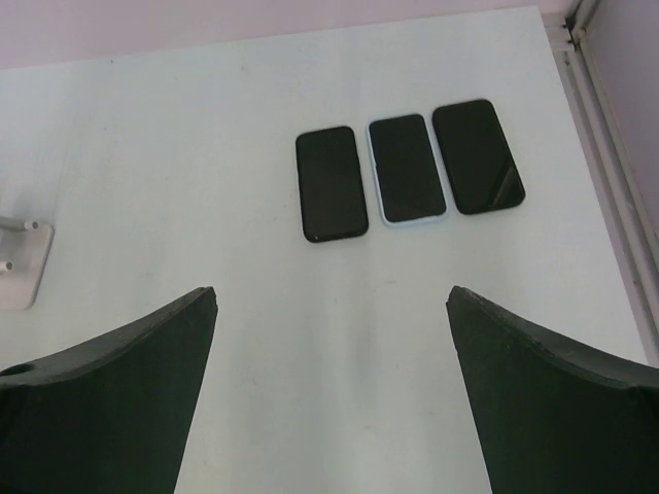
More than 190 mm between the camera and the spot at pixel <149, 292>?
yes

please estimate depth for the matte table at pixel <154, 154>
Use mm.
Around 538 mm.

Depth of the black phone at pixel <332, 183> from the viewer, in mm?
Its depth is about 478 mm.

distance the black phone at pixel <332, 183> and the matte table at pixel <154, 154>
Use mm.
My estimate is 250 mm.

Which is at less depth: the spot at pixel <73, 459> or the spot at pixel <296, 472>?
Looks like the spot at pixel <73, 459>.

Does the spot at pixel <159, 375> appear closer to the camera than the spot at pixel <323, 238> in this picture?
yes

